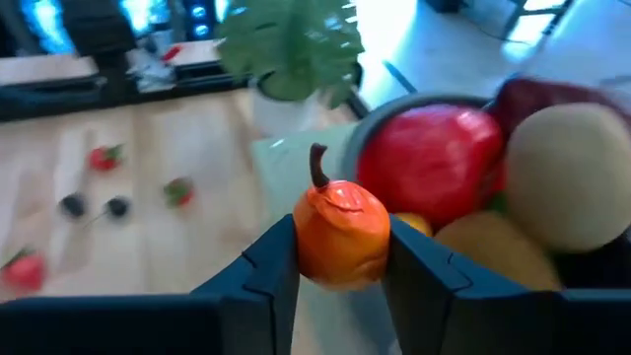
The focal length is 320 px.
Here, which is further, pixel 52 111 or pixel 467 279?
pixel 52 111

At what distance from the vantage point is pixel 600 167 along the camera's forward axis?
0.445 feet

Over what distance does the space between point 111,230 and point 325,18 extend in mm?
345

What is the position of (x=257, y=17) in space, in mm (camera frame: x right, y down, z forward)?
(-58, -164, 330)

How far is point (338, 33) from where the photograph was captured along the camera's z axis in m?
0.35

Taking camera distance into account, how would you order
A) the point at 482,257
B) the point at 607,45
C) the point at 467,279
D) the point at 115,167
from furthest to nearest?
1. the point at 607,45
2. the point at 115,167
3. the point at 482,257
4. the point at 467,279

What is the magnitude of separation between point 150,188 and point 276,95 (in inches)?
8.54

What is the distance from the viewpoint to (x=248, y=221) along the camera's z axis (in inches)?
15.95

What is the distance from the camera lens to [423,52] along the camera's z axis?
8.450ft

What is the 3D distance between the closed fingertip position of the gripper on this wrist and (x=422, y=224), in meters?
0.09

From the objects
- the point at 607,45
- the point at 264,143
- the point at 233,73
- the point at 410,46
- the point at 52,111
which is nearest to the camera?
the point at 264,143

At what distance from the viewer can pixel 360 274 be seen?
0.289 feet

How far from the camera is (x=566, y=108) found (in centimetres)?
15.3

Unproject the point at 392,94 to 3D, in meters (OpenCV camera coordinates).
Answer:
(0.526, -0.543, 2.127)

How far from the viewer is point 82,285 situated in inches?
13.15

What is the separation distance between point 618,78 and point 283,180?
3.52 m

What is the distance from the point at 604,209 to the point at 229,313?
16.5 centimetres

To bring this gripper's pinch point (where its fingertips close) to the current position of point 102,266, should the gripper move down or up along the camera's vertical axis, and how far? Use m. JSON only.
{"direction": "down", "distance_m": 0.081}

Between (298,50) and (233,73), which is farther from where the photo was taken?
(233,73)

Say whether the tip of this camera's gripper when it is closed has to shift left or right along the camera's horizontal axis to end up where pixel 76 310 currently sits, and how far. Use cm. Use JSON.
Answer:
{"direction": "left", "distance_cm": 3.6}

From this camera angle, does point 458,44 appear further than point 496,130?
Yes

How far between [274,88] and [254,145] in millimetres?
80

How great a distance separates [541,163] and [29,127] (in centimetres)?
62.4

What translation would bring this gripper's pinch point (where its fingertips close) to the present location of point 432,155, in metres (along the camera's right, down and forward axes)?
(0.055, -0.030, 0.067)

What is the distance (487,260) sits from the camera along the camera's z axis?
14.9cm

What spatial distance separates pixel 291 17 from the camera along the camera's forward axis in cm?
33.1

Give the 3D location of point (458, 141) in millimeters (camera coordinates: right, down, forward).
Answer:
(79, -19, 175)
